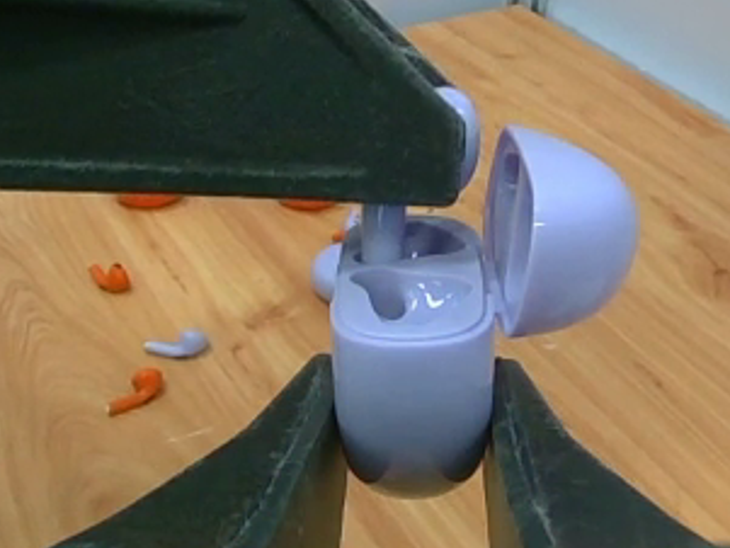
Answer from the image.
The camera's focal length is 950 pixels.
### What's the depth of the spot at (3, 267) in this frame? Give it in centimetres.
58.3 centimetres

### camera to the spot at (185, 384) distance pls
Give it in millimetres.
504 millimetres

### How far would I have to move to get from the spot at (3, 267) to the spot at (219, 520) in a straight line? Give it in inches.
21.1 inches

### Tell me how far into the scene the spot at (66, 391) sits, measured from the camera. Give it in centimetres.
50.0 centimetres

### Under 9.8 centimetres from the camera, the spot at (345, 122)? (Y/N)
N

